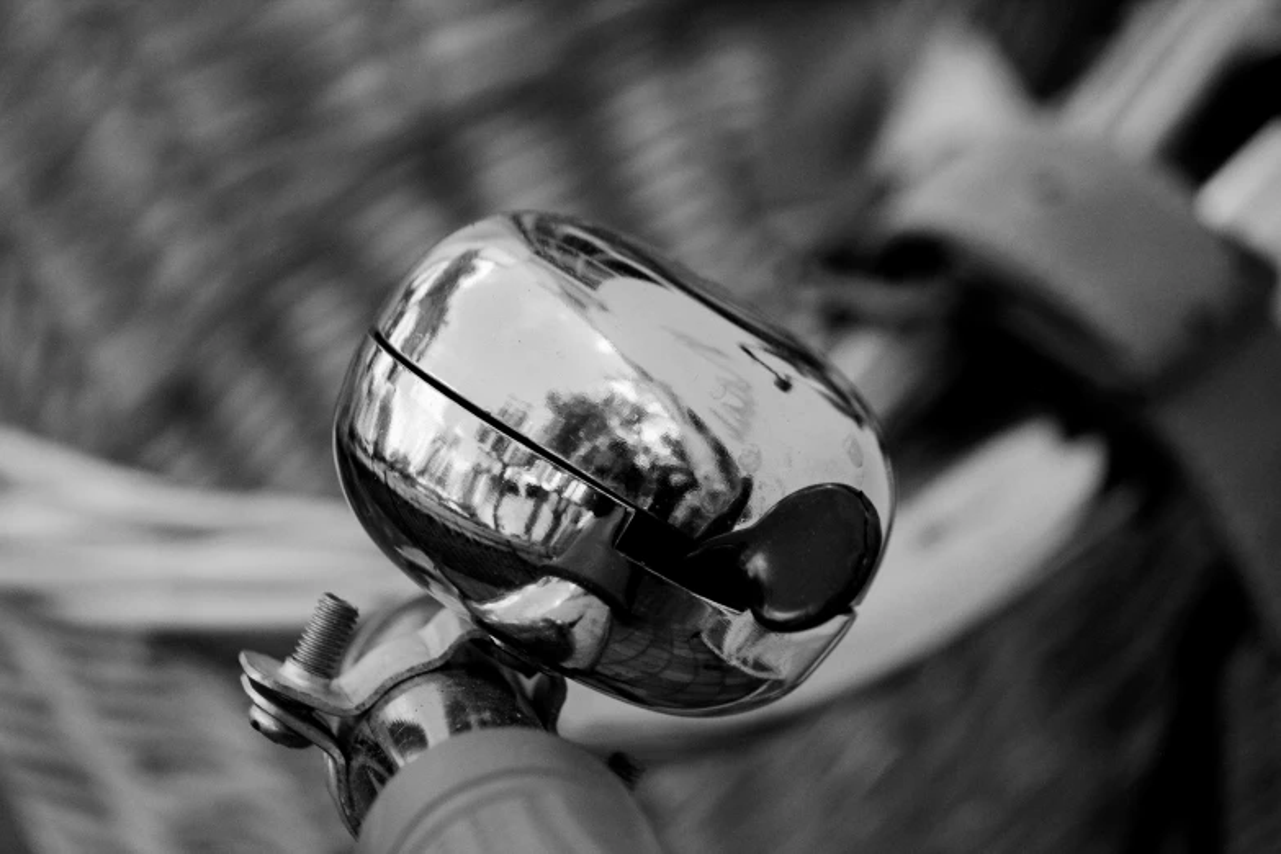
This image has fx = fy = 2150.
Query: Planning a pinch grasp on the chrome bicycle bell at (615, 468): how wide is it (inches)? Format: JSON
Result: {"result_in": 2.4}
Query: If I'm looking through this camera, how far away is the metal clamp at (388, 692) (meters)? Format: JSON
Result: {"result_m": 0.240}
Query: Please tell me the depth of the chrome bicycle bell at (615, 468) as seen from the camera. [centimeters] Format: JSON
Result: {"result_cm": 22.7}
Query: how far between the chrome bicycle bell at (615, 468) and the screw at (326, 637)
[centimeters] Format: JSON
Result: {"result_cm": 4.3}
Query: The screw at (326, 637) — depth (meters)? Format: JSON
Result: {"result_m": 0.246}
